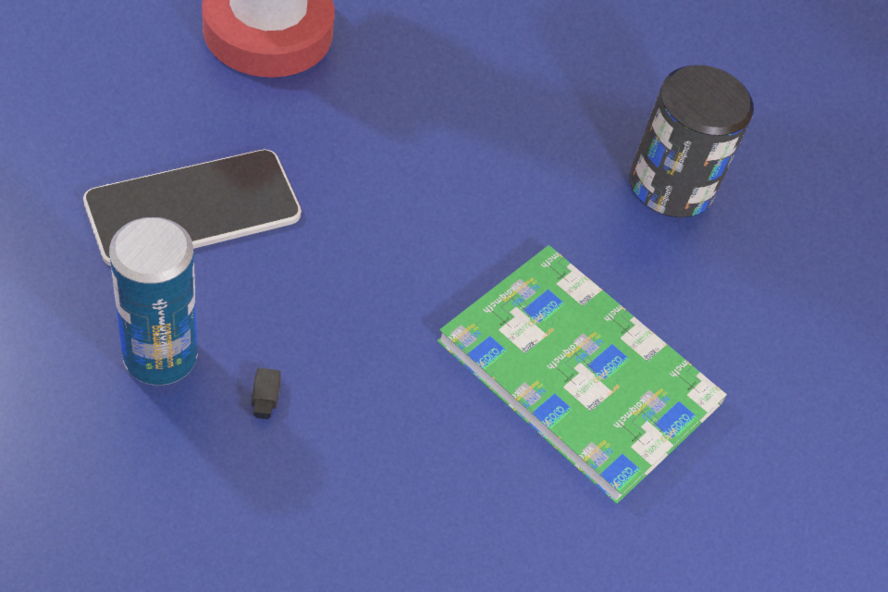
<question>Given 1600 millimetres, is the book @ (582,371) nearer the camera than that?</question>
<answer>yes</answer>
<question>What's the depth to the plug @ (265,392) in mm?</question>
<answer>The camera is 941 millimetres from the plug @ (265,392).</answer>
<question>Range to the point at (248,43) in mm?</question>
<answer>Looks like 1105 millimetres.</answer>
